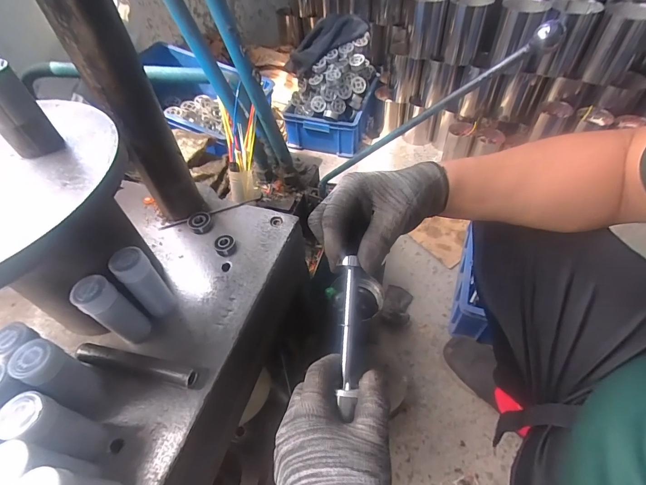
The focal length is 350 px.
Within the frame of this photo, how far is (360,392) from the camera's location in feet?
0.938

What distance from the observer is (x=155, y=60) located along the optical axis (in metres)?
1.073

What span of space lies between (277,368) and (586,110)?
1066mm

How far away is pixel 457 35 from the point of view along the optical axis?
3.881 ft

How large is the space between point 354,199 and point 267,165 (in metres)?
0.399

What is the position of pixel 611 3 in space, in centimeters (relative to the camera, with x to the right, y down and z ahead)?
(72.0, -59.6, 86.9)

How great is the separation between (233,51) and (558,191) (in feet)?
1.523

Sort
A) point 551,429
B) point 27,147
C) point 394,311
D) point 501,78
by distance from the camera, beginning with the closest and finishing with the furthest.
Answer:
point 27,147 → point 551,429 → point 394,311 → point 501,78

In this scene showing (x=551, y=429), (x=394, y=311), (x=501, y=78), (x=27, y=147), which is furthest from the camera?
(x=501, y=78)

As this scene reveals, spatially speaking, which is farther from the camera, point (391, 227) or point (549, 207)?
point (549, 207)

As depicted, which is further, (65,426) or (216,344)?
(216,344)

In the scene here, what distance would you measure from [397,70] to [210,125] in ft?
2.411

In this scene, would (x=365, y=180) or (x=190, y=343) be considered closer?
(x=365, y=180)

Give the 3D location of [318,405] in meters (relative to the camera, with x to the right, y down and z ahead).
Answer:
(-0.004, 0.127, 0.271)

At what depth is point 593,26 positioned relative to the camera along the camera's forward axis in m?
0.867

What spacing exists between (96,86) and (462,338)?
83.1cm

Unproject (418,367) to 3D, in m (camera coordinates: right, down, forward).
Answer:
(0.221, 0.290, 0.809)

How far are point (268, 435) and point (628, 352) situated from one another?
593mm

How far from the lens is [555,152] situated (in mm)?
373

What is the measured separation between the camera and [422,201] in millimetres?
347

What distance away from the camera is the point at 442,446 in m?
0.706

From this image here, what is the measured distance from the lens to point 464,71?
1.065 meters

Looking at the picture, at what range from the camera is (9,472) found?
0.810 ft
